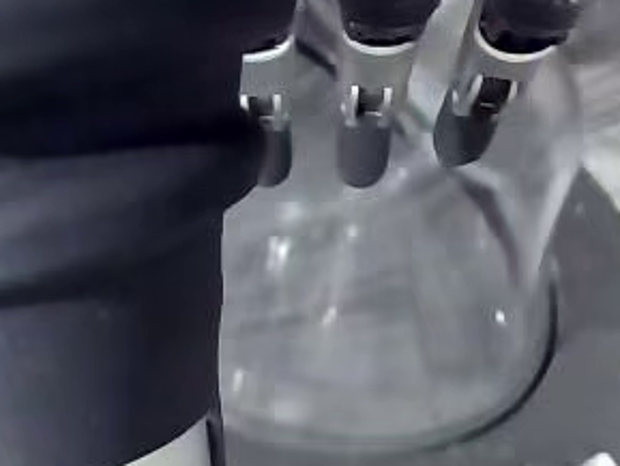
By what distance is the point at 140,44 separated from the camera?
42mm

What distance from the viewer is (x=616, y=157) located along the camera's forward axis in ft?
2.121

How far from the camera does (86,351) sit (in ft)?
0.156

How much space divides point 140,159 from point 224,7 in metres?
0.011

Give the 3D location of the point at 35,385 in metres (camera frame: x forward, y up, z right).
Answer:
(0.048, -0.012, -0.021)

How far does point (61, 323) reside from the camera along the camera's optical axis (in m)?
0.047

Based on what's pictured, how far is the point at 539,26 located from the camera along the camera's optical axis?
0.100m

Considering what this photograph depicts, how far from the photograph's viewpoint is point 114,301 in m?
0.047

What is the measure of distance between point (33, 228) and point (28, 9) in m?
0.014

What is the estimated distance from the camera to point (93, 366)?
0.048 m

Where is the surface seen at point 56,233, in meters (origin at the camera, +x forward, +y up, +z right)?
(0.044, 0.000, -0.018)

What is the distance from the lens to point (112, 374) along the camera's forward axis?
0.049 m

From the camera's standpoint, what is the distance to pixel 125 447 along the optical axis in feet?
0.167

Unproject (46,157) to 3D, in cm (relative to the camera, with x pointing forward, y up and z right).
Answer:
(4.4, 0.5, -1.8)
